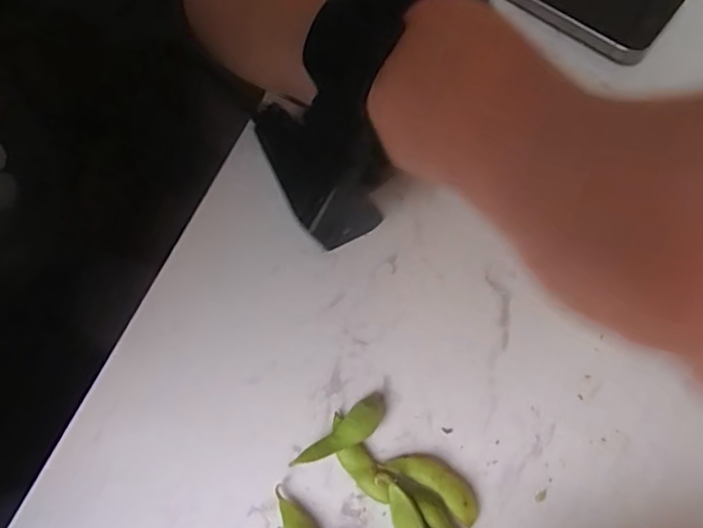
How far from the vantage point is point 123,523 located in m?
0.205

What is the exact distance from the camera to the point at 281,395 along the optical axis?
0.737 ft

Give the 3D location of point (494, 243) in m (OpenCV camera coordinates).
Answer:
(0.070, -0.010, 0.255)

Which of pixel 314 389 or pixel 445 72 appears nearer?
pixel 445 72

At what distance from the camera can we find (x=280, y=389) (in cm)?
22.6

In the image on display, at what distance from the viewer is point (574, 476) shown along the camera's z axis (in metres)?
0.212

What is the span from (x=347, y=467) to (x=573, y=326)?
12.1 centimetres

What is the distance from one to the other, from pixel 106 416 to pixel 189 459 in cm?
3.9

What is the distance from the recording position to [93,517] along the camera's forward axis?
0.675 ft

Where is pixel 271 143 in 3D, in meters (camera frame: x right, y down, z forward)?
(-0.034, -0.052, 0.242)

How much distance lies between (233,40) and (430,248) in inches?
5.10

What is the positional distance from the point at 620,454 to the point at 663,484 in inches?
0.83

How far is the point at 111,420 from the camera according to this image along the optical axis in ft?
0.726

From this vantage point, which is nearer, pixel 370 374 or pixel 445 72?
pixel 445 72

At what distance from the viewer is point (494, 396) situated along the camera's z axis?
0.738ft

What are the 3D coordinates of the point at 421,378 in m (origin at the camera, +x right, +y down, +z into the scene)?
(0.031, 0.051, 0.229)

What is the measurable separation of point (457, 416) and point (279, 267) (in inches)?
4.14

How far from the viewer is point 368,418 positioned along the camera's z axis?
214 millimetres

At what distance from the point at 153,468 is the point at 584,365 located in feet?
0.623

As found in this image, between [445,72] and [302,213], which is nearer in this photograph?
[445,72]

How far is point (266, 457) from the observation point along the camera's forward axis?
0.705 ft
